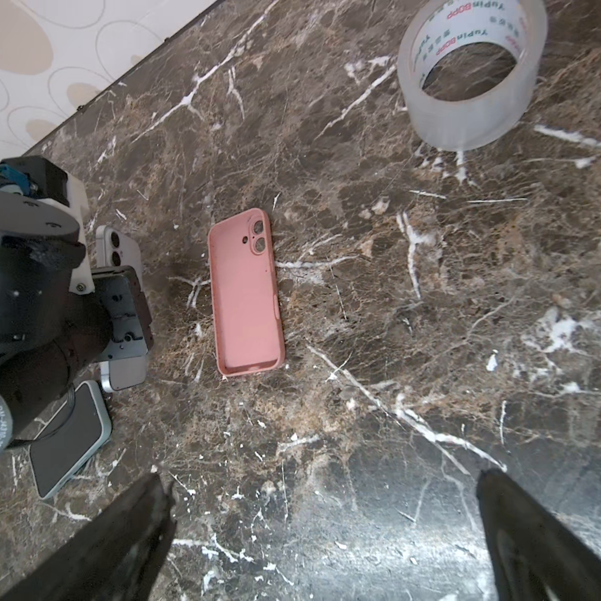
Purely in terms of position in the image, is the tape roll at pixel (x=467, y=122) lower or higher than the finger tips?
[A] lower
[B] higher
B
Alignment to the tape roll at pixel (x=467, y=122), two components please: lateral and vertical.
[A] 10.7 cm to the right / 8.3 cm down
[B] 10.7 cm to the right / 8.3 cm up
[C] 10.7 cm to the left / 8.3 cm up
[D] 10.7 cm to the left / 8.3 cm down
B
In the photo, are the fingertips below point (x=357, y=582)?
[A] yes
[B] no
B
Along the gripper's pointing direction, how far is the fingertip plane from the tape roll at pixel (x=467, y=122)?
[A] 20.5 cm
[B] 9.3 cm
A
